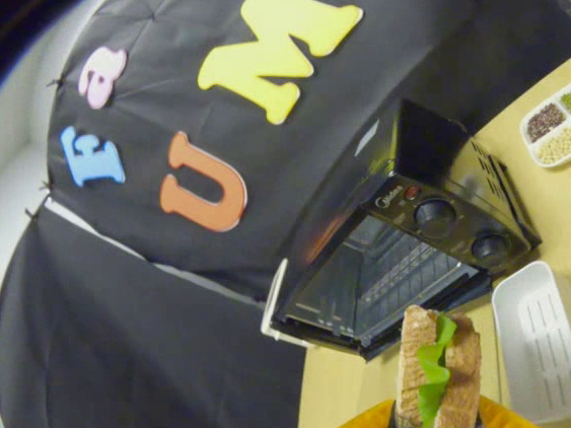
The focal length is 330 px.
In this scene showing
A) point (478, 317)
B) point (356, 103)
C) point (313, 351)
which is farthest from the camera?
point (313, 351)

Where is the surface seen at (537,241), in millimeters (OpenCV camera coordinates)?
(262, 26, 268)

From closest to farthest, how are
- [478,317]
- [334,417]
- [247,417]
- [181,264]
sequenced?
[478,317] < [334,417] < [247,417] < [181,264]

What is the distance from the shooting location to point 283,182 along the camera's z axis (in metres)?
0.884

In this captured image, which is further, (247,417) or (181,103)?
(247,417)

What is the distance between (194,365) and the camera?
3.890 ft

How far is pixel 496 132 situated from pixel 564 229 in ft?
1.047

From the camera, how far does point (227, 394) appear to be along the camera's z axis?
44.61 inches

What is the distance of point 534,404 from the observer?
0.157 m

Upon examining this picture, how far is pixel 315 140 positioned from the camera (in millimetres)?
774

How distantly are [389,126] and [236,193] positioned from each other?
2.218ft

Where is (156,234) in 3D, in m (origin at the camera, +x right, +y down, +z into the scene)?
(-0.527, 0.064, 1.237)

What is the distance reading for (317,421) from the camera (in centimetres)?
61.6

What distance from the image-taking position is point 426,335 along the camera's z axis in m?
0.103

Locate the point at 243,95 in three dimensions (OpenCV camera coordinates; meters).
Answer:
(-0.129, -0.322, 0.758)

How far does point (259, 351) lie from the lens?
1.270 meters

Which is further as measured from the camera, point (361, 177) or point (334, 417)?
point (334, 417)

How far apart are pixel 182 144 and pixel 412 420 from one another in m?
0.952

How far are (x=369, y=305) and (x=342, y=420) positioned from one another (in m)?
0.279

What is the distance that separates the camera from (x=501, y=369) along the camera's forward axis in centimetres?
23.2

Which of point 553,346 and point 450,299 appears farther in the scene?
point 450,299

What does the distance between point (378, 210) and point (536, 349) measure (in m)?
0.201

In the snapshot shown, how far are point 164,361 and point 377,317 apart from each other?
3.532 feet
